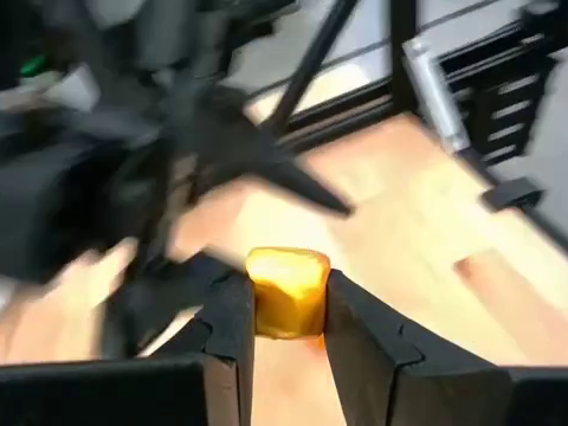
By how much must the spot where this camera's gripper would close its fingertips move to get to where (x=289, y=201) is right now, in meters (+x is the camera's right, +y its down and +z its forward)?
(0.004, -0.035, 0.390)

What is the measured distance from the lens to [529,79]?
0.589 m

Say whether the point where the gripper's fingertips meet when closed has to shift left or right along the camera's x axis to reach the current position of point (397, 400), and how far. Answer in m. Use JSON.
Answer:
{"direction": "right", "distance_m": 0.017}

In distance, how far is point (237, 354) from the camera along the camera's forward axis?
0.063 metres

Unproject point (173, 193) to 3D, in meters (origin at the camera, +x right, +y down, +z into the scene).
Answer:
(-0.051, -0.009, 0.173)

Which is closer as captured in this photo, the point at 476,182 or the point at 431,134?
the point at 476,182

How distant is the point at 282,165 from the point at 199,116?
40 millimetres

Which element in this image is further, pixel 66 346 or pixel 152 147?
pixel 66 346

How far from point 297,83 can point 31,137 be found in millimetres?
396

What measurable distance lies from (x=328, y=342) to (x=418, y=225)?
1.172ft

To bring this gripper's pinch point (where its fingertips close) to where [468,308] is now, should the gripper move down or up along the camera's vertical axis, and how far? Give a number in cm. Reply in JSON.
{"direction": "down", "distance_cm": 6.6}

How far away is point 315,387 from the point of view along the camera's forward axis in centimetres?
33.9

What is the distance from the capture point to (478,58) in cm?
58.3

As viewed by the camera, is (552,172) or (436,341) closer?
(436,341)

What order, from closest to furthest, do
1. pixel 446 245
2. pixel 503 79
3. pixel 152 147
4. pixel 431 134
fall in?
pixel 152 147 → pixel 446 245 → pixel 431 134 → pixel 503 79

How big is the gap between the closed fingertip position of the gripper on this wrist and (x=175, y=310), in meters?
0.085

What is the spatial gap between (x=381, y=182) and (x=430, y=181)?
0.181ft

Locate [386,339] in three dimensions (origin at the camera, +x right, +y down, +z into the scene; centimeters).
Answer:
(1.8, 2.2, 6.9)

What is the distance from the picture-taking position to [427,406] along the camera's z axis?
0.055m

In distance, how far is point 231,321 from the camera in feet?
0.242

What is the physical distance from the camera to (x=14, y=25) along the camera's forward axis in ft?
0.576

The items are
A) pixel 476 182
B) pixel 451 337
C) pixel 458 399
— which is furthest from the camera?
pixel 476 182

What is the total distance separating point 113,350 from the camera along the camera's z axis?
170mm

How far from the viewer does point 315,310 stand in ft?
0.321

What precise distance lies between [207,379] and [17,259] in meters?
0.104

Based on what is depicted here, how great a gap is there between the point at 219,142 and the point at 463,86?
1.723ft

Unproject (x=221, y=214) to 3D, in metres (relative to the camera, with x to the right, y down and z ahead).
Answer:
(-0.084, 0.002, 0.511)
